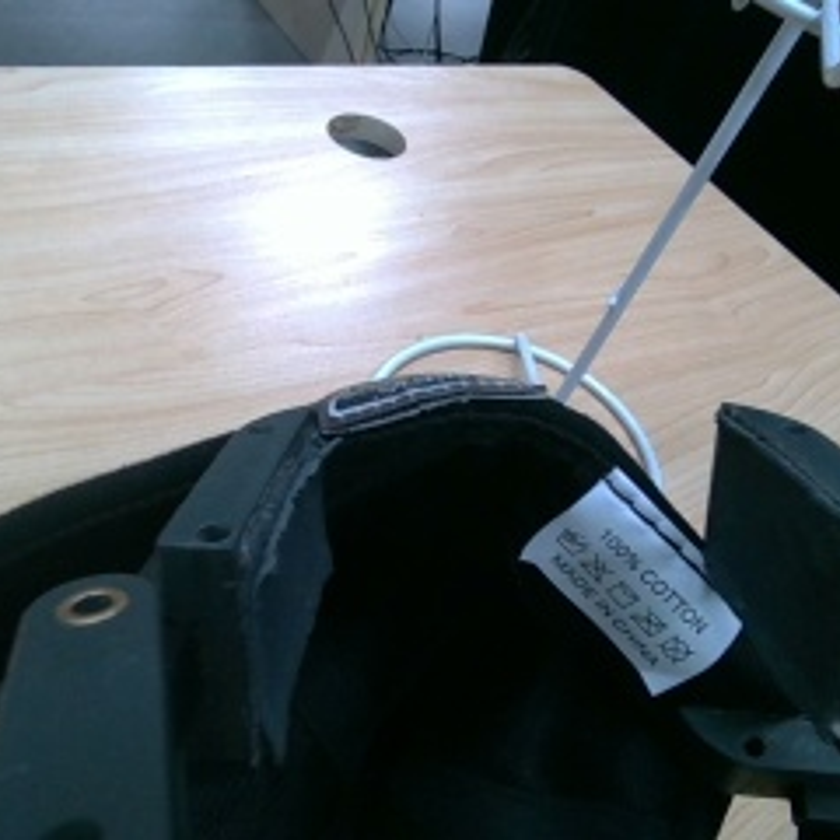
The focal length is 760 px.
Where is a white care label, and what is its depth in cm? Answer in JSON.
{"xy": [631, 589], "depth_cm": 12.3}
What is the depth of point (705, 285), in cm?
46.0
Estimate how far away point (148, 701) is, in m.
0.053
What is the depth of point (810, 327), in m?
0.464
